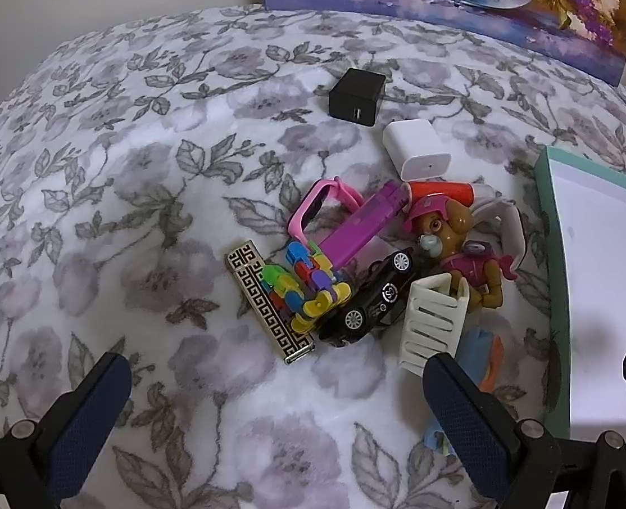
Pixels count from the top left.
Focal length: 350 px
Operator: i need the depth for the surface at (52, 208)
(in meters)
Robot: 0.262 m
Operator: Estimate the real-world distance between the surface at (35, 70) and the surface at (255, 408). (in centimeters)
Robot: 75.2 cm
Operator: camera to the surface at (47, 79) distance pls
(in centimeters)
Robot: 41.7 cm
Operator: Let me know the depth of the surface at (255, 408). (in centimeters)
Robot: 18.3 cm
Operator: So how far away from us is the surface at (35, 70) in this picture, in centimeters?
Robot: 45.5 cm
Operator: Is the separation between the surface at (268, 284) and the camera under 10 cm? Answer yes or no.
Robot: no
